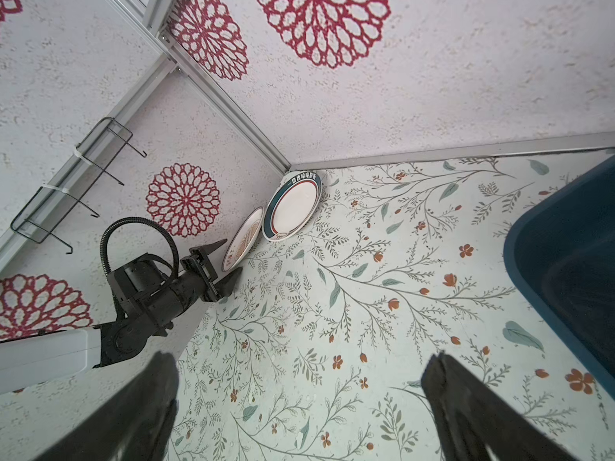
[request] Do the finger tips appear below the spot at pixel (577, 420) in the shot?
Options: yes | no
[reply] no
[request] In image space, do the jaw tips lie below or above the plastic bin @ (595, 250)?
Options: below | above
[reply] below
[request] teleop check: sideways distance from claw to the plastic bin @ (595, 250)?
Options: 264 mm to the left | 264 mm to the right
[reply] 264 mm to the right
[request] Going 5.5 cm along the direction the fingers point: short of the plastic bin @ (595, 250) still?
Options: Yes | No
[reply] Yes
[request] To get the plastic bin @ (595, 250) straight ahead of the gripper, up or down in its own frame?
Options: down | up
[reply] down
